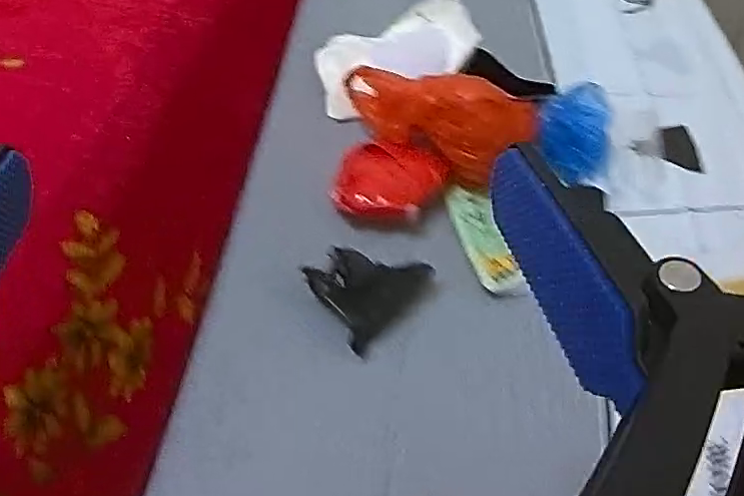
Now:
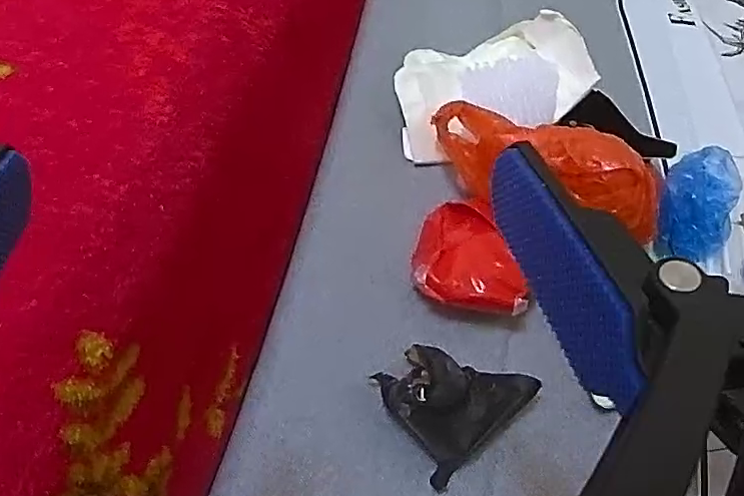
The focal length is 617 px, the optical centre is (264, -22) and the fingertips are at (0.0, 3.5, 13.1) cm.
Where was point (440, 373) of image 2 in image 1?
[356, 267]
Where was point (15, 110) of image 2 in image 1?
[28, 85]
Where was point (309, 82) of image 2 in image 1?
[245, 63]
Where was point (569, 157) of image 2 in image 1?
[440, 95]
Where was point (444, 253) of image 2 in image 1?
[353, 178]
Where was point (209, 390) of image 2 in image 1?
[179, 281]
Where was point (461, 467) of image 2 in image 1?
[375, 335]
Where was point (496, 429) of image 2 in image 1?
[402, 306]
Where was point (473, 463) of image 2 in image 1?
[384, 332]
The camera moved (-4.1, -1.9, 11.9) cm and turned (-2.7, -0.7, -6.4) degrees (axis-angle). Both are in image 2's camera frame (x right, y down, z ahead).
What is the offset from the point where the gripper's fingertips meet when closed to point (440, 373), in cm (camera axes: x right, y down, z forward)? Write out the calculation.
Same point in image 1: (356, 267)
Lens distortion: too large to triangulate
Depth by eye ≈ 23.5 cm
Right of the camera ≈ 8.2 cm
Down from the camera ≈ 18.3 cm
From the fingertips = (right, down, depth) − fingertips = (8.2, 18.3, 23.5) − (0.0, 3.5, 13.1) = (8.2, 14.8, 10.4) cm
Is that point where the fingertips would close? no
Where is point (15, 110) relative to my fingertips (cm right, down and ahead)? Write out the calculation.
Same point in image 1: (28, 85)
Lens distortion: significant, but it mostly cancels in the depth
Without the rotation = (28, 85) rotated by (2.7, 0.7, 6.4) degrees = (29, 29)
Parallax in y = 29 − 110 = -81 px
Pixels from centre = 29 − (-22) = 51 px
Depth = (focal length × move down − pixels from centre × move ahead) ÷ parallax = (617 × (-1.9) − 51 × 11.9) ÷ (-81) = (-1172.3 − 606.9) ÷ (-81) = -1779.2 ÷ (-81) = 22.0 cm
Right of the camera ≈ -9.6 cm
Down from the camera ≈ 5.1 cm
From the fingertips = (right, down, depth) − fingertips = (-9.6, 5.1, 22.0) − (0.0, 3.5, 13.1) = (-9.6, 1.6, 8.9) cm
Is that point where the fingertips would close? no
